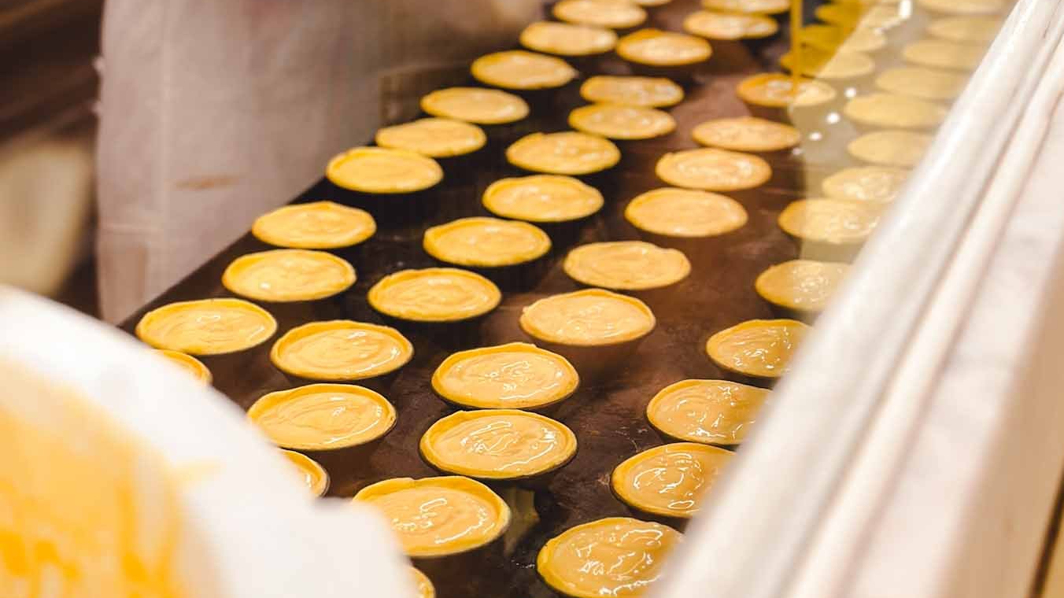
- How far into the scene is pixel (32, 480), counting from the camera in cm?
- about 86.5 centimeters
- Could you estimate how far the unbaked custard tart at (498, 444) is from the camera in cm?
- about 115.7 centimeters
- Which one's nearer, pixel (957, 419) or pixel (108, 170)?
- pixel (957, 419)
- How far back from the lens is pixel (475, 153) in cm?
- about 150.9 centimeters
